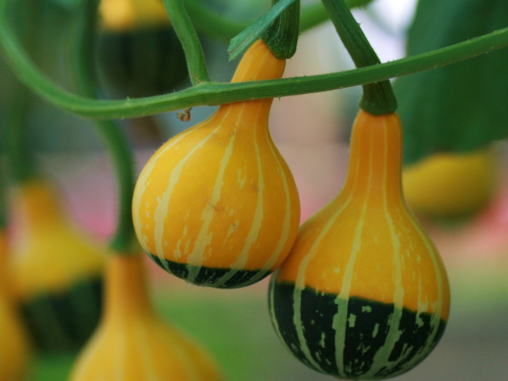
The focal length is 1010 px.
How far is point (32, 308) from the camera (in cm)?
67.5
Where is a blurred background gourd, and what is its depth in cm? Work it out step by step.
Pixel: (53, 270)
Endpoints: (32, 180), (73, 349)
Span in the image = √((73 - 32)² + (349 - 180)²) = 174 px
Actual span ≈ 12.1 cm
Depth = focal length · actual span / span in the image = 1010 · 12.1 / 174 = 70.2 cm
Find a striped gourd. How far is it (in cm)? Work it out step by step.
Pixel: (220, 192)
Endpoints: (193, 282), (265, 44)
Span in the image = √((265 - 193)² + (282 - 44)²) = 249 px
Actual span ≈ 10.7 cm
Depth = focal length · actual span / span in the image = 1010 · 10.7 / 249 = 43.4 cm
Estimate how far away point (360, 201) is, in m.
0.477
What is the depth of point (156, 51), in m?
0.643
